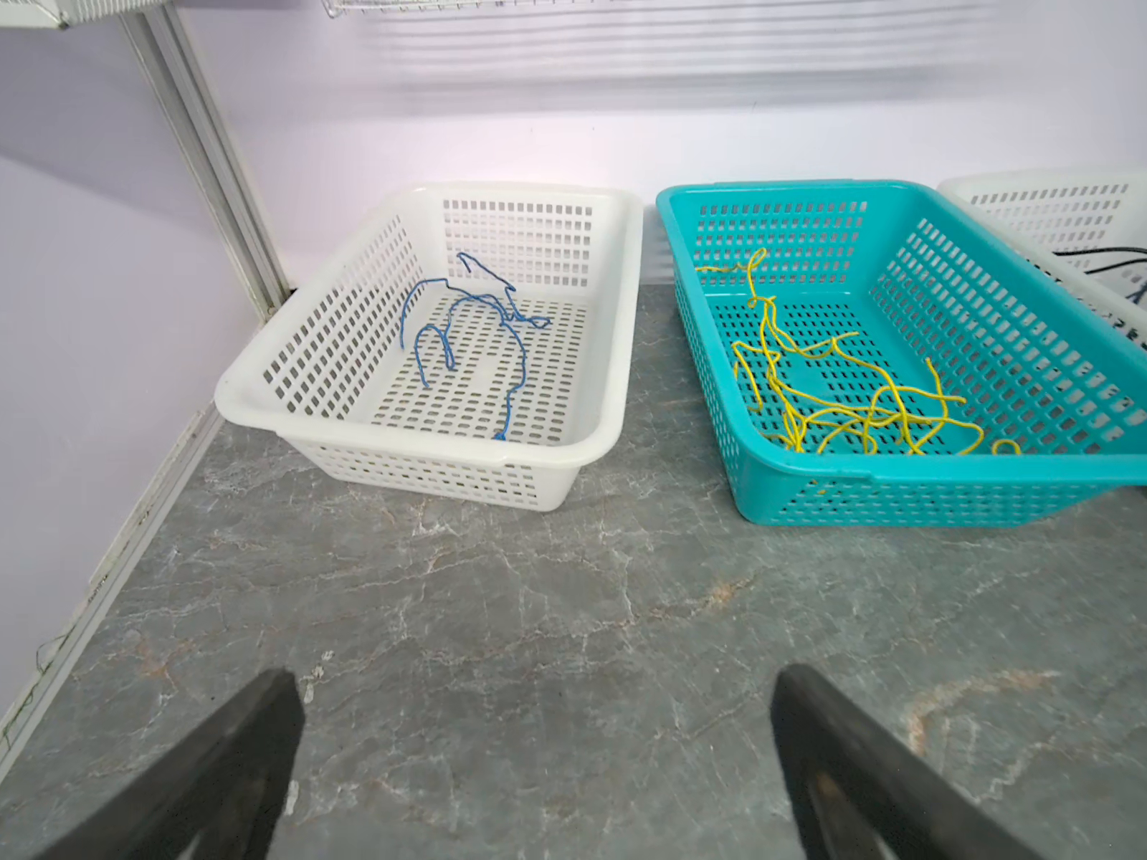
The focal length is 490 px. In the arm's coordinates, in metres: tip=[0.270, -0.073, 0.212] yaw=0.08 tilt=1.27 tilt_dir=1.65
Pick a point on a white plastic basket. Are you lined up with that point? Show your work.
White plastic basket: at (324, 383)
Where the gripper would land if it went straight down: (533, 859)
Gap right in the image ≈ -0.163 m
Gap up in the image ≈ 0.278 m
Image right, in the arm's axes = (cos(yaw), sin(yaw)) = (cos(0.08), sin(0.08)) = (0.997, 0.080)
Image up, in the arm's axes = (-sin(yaw), cos(yaw)) = (-0.080, 0.997)
Move = gap right × image right + gap up × image up = -0.163 × (0.997, 0.080) + 0.278 × (-0.080, 0.997) = (-0.185, 0.264) m
Target = tip + move = (0.270, -0.073) + (-0.185, 0.264) = (0.085, 0.191) m
Length of the move = √((-0.185)² + 0.264²) = 0.322 m
Lined up (within 0.02 m)? 0.322 ≥ 0.02, so no
